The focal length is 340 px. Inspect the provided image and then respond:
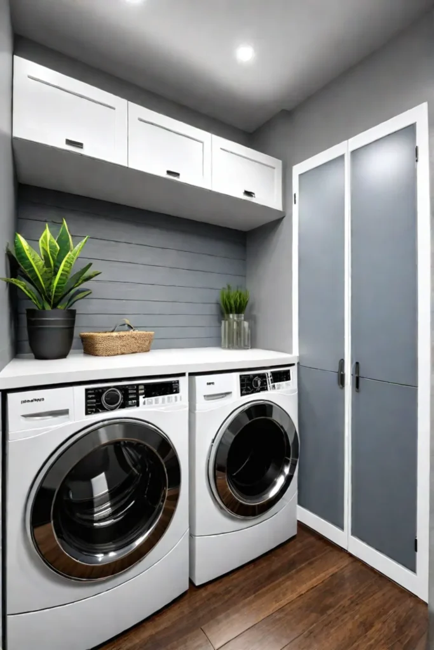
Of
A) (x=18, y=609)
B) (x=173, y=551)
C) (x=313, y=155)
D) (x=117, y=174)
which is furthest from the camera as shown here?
(x=313, y=155)

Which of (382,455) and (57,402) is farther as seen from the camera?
(382,455)

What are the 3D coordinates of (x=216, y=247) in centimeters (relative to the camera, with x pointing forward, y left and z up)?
(261, 0, 60)

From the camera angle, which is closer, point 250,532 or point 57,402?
point 57,402

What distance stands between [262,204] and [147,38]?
41.1 inches

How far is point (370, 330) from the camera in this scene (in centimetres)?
176

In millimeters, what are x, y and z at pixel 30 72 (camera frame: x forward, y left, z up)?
(1472, 812, 1100)

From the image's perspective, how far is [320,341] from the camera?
2.03 m

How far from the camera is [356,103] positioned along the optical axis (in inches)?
73.7

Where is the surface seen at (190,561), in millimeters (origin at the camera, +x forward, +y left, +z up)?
(1639, 129, -1145)

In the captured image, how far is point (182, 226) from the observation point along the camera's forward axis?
2463 mm

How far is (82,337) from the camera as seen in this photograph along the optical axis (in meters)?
1.91

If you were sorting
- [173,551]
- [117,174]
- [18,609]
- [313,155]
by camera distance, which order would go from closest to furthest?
[18,609] → [173,551] → [117,174] → [313,155]

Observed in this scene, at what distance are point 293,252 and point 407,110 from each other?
0.92 m

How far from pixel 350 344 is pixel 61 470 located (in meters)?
1.50

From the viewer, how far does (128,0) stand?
151 centimetres

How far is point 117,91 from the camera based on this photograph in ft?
6.67

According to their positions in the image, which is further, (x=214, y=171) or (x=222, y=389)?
(x=214, y=171)

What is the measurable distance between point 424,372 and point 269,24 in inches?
71.4

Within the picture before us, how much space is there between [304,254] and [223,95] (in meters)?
1.13

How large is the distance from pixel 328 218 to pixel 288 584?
1930 mm

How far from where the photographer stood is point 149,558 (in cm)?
143

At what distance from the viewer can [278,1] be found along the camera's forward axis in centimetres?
153
